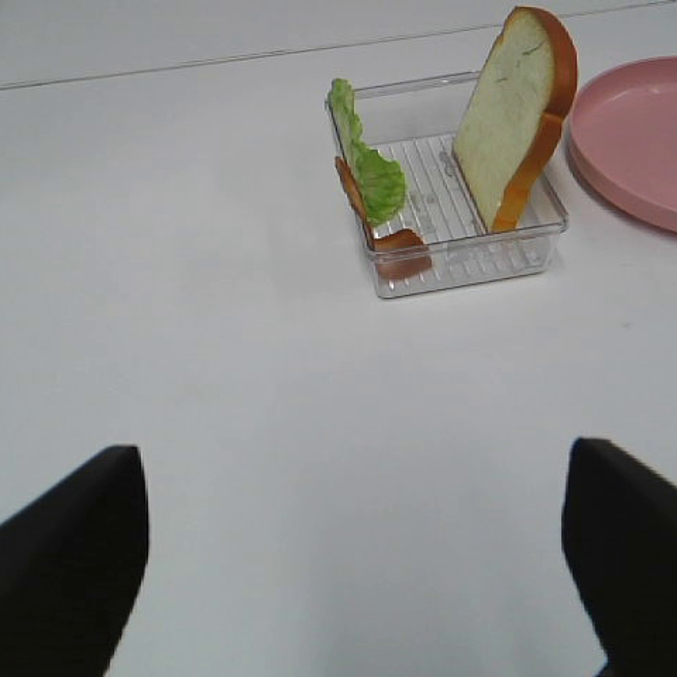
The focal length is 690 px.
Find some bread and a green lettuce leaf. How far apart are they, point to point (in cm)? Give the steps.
Bread: at (511, 127), depth ≈ 47.5 cm
Green lettuce leaf: at (378, 175), depth ≈ 54.7 cm
Gap in the image plane ≈ 8.9 cm
Depth gap = 54.7 - 47.5 = 7.2 cm
Distance = √(gap in the image plane² + depth gap²) = √(8.9² + 7.2²) = 11.4 cm
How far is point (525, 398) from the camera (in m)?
0.419
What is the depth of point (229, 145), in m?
0.597
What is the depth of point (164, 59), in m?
0.692
